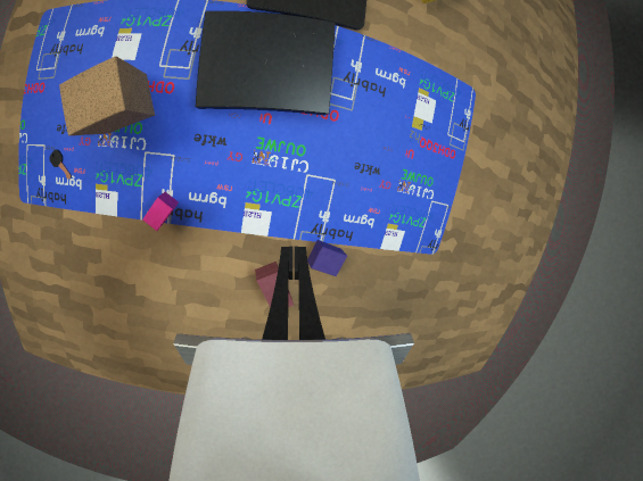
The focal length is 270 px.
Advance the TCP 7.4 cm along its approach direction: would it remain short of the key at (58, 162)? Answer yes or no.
yes
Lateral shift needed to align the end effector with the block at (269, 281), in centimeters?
left by 3.1 cm
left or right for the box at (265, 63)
left
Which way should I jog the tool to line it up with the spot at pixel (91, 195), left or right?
left
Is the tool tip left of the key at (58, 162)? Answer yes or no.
no
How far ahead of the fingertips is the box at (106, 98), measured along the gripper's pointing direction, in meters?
0.087 m
